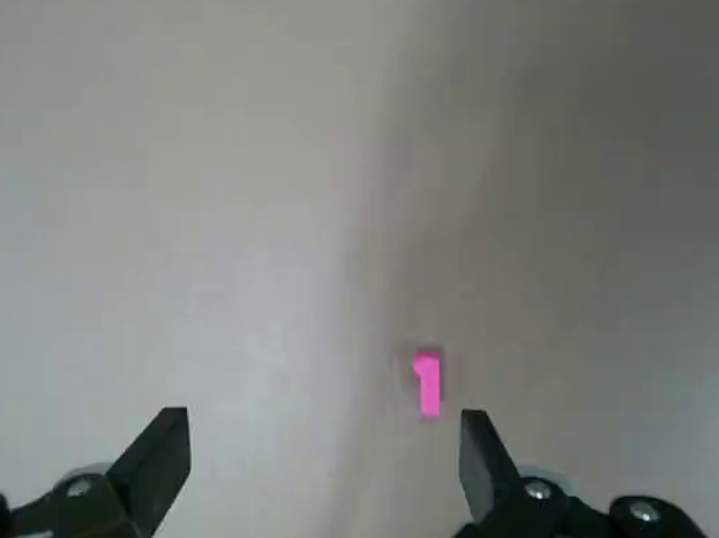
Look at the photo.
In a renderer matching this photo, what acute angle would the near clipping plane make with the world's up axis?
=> 82 deg.
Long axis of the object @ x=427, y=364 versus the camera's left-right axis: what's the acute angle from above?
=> 89 deg.
